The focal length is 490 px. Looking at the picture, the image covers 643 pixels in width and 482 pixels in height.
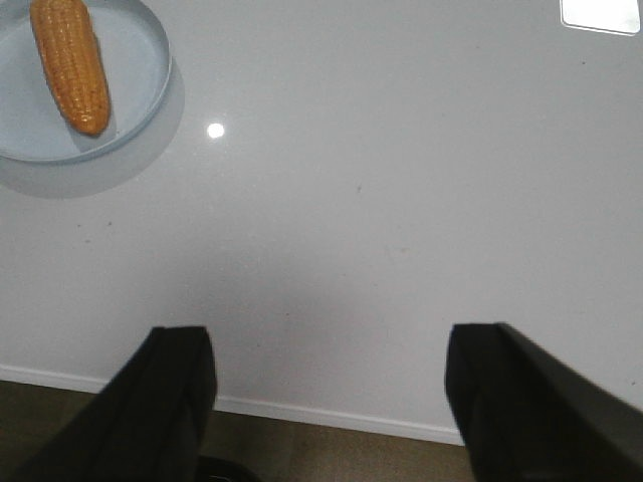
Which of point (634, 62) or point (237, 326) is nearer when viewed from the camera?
point (237, 326)

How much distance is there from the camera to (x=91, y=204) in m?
0.398

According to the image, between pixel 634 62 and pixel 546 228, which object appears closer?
pixel 546 228

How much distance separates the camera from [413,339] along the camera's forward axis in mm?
367

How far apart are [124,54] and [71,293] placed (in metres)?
0.219

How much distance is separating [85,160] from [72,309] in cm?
12.5

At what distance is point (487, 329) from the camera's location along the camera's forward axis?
10.4 cm

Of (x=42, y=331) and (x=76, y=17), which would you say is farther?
(x=76, y=17)

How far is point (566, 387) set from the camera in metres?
0.082

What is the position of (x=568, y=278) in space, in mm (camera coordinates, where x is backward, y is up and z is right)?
(-387, -38, 194)

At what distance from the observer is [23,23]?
1.492 feet

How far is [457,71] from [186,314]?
12.47 inches

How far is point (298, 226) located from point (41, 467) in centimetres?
32.9

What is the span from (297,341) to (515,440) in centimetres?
29.6

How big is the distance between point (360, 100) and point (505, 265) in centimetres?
18.6

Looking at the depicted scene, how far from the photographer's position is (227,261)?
15.14 inches

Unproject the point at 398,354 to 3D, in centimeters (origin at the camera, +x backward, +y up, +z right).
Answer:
(-36.3, -9.2, 5.9)

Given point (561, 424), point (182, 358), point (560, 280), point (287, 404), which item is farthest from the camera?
point (560, 280)

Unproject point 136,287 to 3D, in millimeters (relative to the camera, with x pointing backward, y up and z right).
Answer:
(-376, -44, -138)

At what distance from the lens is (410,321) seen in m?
0.372

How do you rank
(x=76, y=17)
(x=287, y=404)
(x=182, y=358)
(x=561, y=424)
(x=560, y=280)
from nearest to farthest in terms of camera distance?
(x=561, y=424), (x=182, y=358), (x=287, y=404), (x=560, y=280), (x=76, y=17)

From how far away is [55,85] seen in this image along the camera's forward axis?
0.393m

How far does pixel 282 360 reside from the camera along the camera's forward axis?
35.9cm
